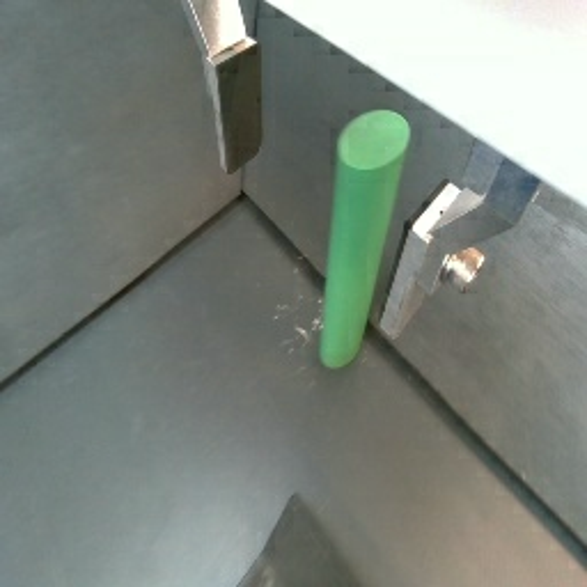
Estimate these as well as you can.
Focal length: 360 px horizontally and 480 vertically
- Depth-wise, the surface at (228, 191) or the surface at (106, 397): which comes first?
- the surface at (106, 397)
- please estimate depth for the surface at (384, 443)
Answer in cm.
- 26.2 centimeters
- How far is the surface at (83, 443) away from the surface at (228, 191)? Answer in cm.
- 21.1 centimeters
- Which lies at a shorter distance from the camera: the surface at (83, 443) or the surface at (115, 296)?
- the surface at (83, 443)
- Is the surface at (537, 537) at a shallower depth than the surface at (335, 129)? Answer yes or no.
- yes
